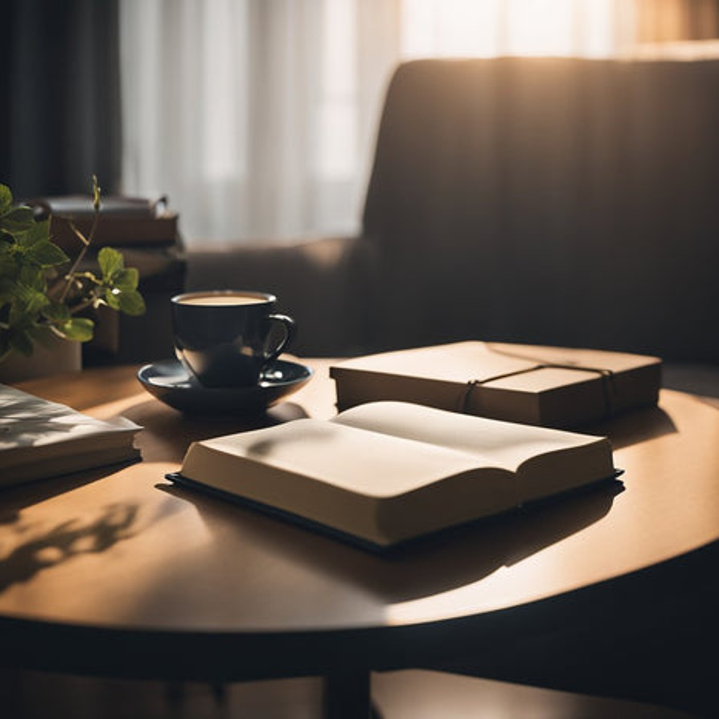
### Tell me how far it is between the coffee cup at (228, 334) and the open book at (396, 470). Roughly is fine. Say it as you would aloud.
thirty-three centimetres

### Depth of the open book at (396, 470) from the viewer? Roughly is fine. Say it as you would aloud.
ninety-seven centimetres

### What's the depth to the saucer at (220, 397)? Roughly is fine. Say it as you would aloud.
one hundred twenty-four centimetres

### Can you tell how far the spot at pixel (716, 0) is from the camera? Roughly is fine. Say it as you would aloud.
two hundred ninety-eight centimetres

